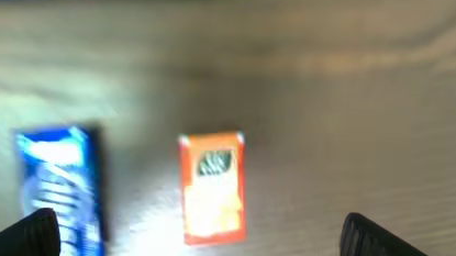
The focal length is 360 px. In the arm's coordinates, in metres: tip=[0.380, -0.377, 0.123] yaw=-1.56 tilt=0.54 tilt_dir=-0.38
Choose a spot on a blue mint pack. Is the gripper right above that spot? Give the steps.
Blue mint pack: pixel (54, 149)
Spot straight below the gripper: (158, 165)
Gap right in the image ≈ -0.059 m
Gap up in the image ≈ 0.012 m
Image right, in the arm's axes = (cos(yaw), sin(yaw)) = (cos(-1.56), sin(-1.56)) = (0.011, -1.000)
Image up, in the arm's axes = (-sin(yaw), cos(yaw)) = (1.000, 0.011)
Move = gap right * image right + gap up * image up = -0.059 * (0.011, -1.000) + 0.012 * (1.000, 0.011) = (0.011, 0.059) m
Goal = tip + move = (0.380, -0.377) + (0.011, 0.059) = (0.391, -0.318) m
Length of the move = sqrt(0.011^2 + 0.059^2) = 0.060 m
Lined up (within 0.02 m)? 0.060 >= 0.02, so no
